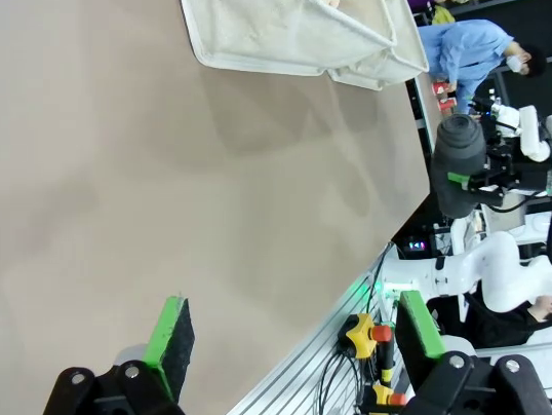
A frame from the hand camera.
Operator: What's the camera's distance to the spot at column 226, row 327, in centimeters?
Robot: approximately 32.6 centimeters
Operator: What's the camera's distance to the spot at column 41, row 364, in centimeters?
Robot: approximately 18.7 centimeters
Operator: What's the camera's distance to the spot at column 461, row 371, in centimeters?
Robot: approximately 8.7 centimeters
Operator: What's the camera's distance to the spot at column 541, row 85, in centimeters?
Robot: approximately 314.9 centimeters
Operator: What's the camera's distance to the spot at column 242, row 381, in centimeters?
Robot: approximately 32.9 centimeters
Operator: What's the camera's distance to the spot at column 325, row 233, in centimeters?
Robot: approximately 50.2 centimeters
